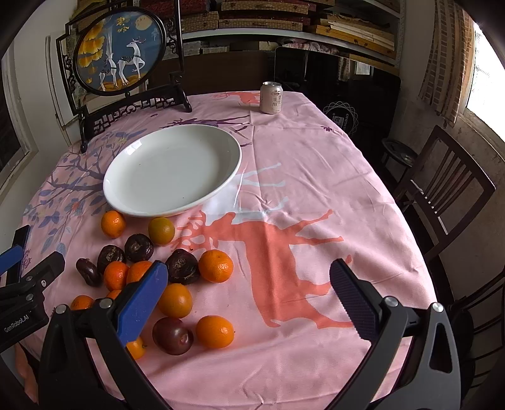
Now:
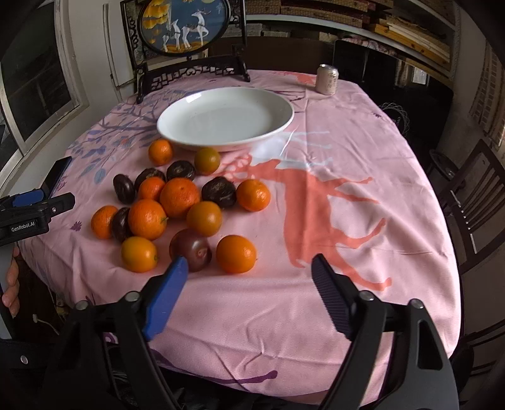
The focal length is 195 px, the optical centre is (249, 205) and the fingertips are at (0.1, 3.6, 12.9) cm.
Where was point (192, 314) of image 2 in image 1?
[192, 388]
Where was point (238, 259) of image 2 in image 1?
[218, 338]
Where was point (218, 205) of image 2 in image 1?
[185, 285]
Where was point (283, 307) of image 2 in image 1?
[268, 365]
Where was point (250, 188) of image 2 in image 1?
[211, 263]
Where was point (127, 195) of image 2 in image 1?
[93, 280]
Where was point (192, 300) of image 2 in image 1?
[188, 377]
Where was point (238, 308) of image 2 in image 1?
[230, 375]
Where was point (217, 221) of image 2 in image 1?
[189, 302]
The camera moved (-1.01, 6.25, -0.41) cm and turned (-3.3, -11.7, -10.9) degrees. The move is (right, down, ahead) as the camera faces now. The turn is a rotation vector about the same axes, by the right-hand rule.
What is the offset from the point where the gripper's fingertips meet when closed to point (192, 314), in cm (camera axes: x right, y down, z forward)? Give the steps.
In image 1: (192, 388)
Lens distortion: too large to triangulate
Estimated depth ≈ 14.3 cm
Right of the camera ≈ -5.0 cm
Down from the camera ≈ 9.3 cm
Offset = (right, down, depth) − fingertips = (-5.0, 9.3, 14.3) − (0.1, 3.6, 12.9) = (-5.1, 5.7, 1.4) cm
Between the fingers? no
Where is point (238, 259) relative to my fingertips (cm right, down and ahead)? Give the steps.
In image 1: (218, 338)
Lens distortion: too large to triangulate
Estimated depth ≈ 16.0 cm
Right of the camera = (x − centre x) × depth / focal length = (238 − 249) × 16.0 / 195 = -0.9 cm
Down from the camera = (y − centre y) × depth / focal length = (259 − 205) × 16.0 / 195 = 4.4 cm
Offset = (right, down, depth) − fingertips = (-0.9, 4.4, 16.0) − (0.1, 3.6, 12.9) = (-1.0, 0.8, 3.1) cm
Between the fingers? no
